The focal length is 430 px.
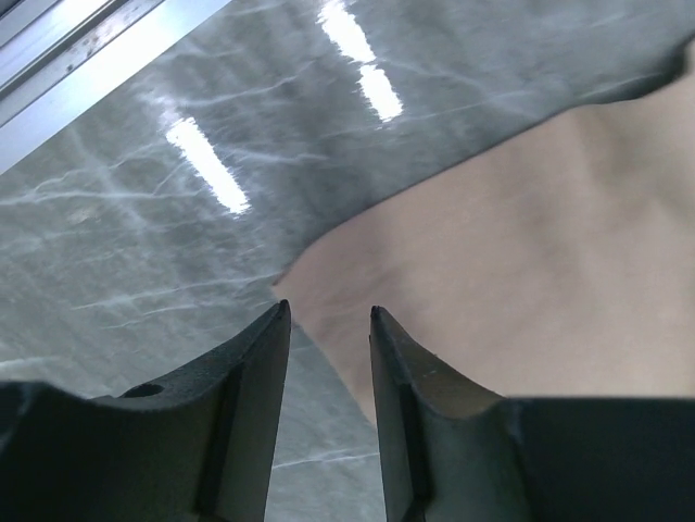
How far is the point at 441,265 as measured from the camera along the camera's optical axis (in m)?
0.179

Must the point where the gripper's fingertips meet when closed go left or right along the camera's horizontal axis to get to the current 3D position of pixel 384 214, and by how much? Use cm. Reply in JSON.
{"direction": "right", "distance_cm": 2.1}

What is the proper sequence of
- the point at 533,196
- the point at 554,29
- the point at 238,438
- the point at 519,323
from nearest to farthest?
the point at 238,438 → the point at 554,29 → the point at 533,196 → the point at 519,323

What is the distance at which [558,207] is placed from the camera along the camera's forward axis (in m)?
0.172

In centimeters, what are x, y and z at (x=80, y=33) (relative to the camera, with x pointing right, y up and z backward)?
(-10.1, 8.8, -16.0)

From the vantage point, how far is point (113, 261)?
0.170 metres

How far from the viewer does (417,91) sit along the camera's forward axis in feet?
0.503

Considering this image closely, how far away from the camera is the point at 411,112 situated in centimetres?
15.6

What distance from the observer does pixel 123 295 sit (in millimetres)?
176

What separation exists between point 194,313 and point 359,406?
88 millimetres

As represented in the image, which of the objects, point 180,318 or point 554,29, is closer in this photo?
point 554,29

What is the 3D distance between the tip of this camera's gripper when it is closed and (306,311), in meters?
0.036

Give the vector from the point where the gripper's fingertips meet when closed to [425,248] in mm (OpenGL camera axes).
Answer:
(38, 24, -26)

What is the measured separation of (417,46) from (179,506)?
14.9 centimetres

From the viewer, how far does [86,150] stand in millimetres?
154

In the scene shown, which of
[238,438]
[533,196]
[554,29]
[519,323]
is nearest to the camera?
[238,438]

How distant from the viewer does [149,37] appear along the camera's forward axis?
0.149 m

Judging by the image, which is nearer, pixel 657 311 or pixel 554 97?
pixel 554 97

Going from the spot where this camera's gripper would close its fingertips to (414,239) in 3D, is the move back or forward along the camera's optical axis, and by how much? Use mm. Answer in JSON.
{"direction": "forward", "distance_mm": 25}

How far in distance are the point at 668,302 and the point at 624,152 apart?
0.077 m

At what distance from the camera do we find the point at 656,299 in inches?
7.52

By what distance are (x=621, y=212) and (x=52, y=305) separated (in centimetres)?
24.0

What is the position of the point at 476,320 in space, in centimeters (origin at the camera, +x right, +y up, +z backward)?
(5.8, -2.5, -18.9)

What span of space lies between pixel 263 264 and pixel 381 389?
8.7cm

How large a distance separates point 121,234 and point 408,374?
0.134 m

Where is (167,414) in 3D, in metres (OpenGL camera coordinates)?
(-0.022, -0.018, -0.051)
